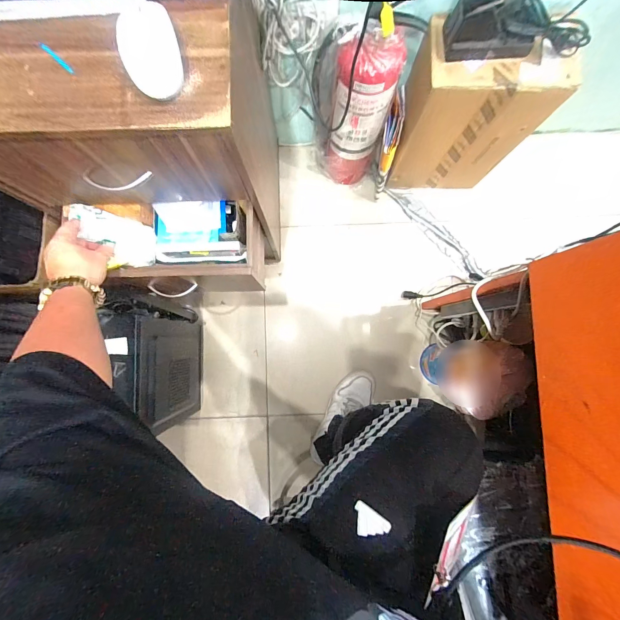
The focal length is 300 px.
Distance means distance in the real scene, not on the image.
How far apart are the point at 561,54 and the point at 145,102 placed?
0.768 metres

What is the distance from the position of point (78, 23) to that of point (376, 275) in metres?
0.825

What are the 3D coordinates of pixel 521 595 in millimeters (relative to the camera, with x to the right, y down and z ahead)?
(476, 643, 643)

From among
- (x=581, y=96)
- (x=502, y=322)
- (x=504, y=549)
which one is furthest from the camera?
(x=581, y=96)

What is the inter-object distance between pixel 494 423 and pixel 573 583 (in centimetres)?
54.6

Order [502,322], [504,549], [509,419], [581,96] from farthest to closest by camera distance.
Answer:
[581,96] > [509,419] > [504,549] > [502,322]

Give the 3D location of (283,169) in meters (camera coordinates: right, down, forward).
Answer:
(-0.089, -0.467, 1.024)

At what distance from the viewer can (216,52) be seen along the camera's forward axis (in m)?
0.365

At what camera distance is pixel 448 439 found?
1.381 ft

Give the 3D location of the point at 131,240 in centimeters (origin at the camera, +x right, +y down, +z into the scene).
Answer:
(-35.1, -13.4, 59.0)

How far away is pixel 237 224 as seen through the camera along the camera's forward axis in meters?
0.614

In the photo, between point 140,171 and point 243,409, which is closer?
point 140,171

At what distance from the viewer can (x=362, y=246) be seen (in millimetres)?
1002

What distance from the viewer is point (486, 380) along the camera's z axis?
663 millimetres

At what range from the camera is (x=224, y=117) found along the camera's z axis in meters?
0.356

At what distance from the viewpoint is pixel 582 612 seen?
0.332 metres

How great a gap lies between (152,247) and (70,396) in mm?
399

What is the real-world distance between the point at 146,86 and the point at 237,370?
0.760 meters

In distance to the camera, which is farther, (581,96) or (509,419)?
(581,96)

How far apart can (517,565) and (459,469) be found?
0.530 meters

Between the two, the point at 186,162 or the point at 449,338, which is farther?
the point at 449,338

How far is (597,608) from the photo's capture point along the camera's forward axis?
1.034ft

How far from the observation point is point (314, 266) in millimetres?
998
